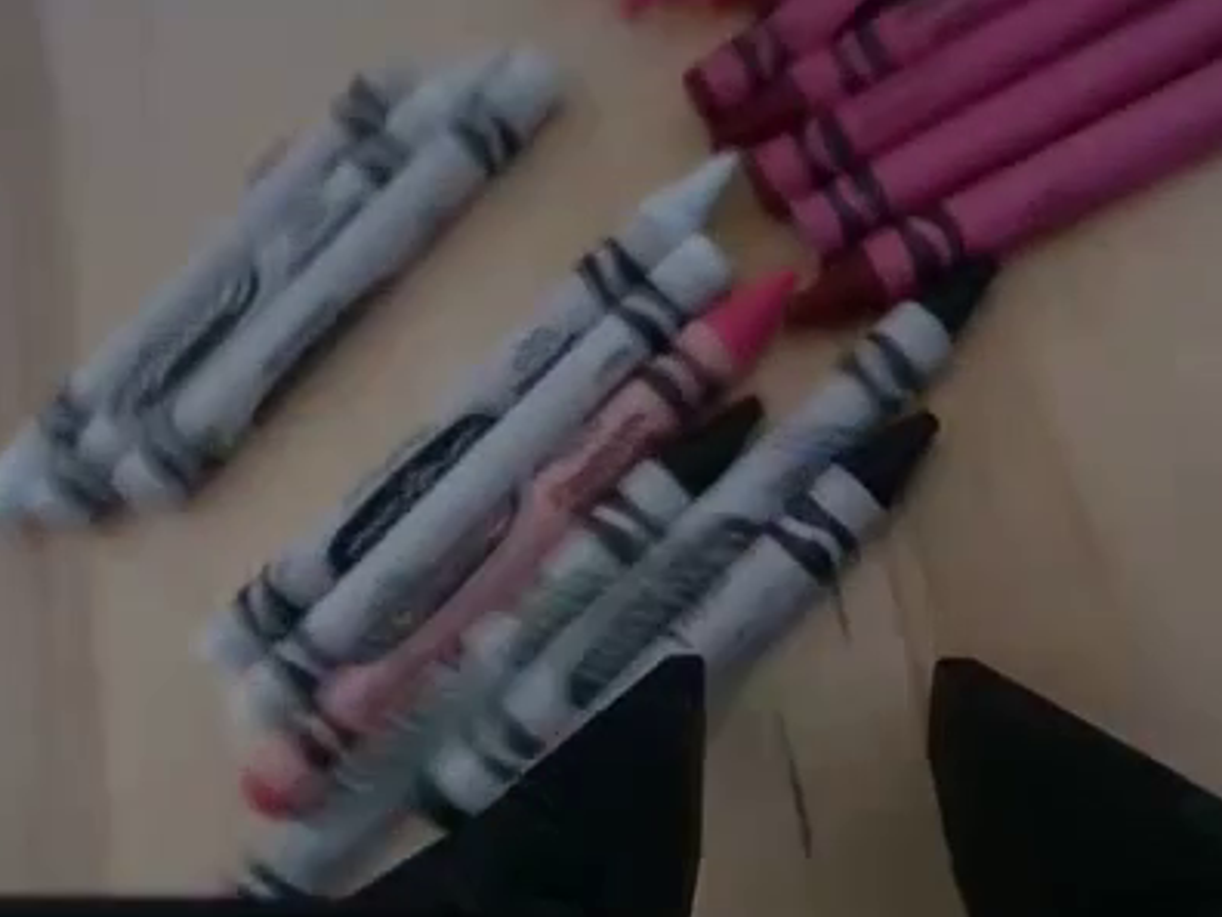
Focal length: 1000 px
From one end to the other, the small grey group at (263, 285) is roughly 9.3 centimetres.
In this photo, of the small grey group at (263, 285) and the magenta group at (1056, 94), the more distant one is the small grey group.
